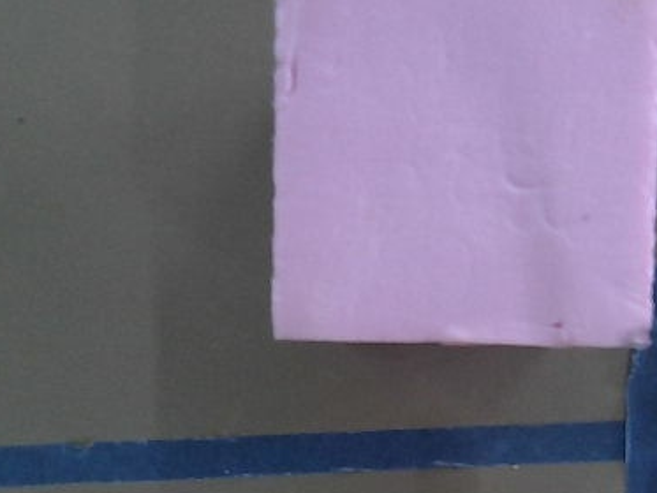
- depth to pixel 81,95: 8 inches
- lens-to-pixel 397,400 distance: 7 inches
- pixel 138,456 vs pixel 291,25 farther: Pixel 138,456
